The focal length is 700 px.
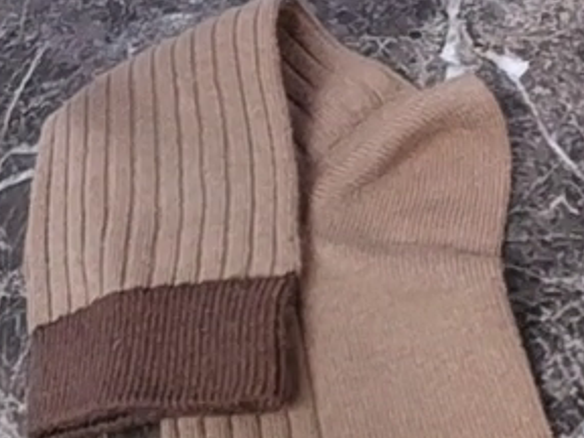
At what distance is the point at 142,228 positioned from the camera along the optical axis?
0.507 ft

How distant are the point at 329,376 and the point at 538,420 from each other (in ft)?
0.135

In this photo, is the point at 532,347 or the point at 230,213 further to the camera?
the point at 230,213

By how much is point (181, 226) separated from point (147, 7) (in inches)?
3.99

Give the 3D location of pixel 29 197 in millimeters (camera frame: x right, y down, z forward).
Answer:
(-74, -7, 189)

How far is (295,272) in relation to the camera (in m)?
0.141

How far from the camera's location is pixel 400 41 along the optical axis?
0.578 feet

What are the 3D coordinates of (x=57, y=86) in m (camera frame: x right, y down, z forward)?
(-0.074, -0.044, 0.212)

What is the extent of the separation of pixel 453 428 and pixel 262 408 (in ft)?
0.123

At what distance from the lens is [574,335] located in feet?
0.404

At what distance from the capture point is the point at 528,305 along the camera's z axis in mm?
129

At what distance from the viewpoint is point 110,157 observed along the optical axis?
6.65 inches

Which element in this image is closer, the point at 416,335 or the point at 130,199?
the point at 416,335

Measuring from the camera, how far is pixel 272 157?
0.152 meters

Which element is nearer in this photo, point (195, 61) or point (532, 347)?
point (532, 347)

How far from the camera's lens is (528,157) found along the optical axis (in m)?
0.147

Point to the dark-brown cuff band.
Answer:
(165, 359)

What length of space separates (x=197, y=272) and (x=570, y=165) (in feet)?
0.272
